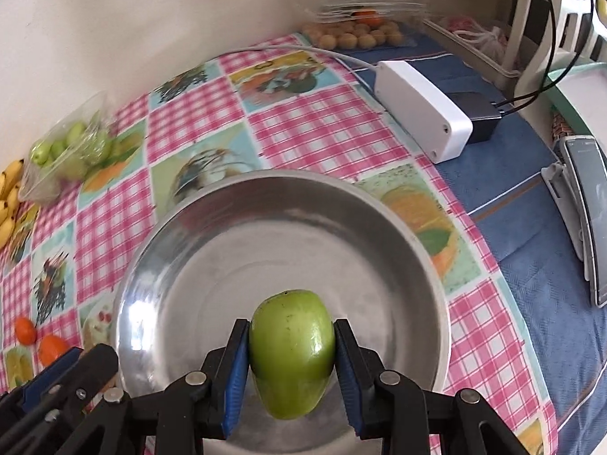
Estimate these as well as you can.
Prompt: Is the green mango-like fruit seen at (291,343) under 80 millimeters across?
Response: yes

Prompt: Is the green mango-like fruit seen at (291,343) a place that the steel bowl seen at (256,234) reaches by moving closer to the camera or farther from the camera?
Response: closer

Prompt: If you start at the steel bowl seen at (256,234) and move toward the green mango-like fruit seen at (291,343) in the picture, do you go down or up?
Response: down

